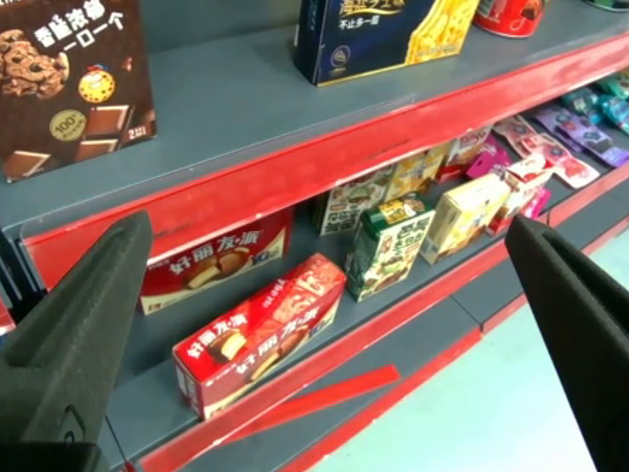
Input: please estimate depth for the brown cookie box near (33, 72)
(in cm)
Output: Roughly 23.0 cm.
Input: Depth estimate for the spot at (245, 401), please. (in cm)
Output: Roughly 65.5 cm.
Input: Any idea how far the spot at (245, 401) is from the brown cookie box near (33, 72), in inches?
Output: Roughly 21.0 in.
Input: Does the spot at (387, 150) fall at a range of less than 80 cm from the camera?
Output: Yes.
